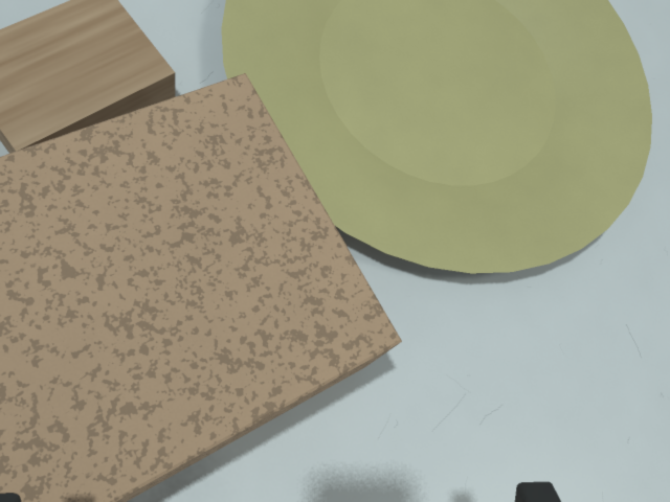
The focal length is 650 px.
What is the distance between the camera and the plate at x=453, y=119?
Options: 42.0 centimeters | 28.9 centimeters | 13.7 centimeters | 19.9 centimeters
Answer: 28.9 centimeters
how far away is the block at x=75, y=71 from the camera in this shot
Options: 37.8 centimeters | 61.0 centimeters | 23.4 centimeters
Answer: 23.4 centimeters
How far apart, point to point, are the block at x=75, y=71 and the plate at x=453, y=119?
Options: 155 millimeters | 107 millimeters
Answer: 155 millimeters
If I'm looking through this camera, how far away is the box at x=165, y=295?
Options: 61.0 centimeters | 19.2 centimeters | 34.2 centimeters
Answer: 19.2 centimeters
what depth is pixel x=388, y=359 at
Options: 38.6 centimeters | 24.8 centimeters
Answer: 24.8 centimeters
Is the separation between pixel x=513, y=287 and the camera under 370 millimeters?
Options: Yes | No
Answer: Yes
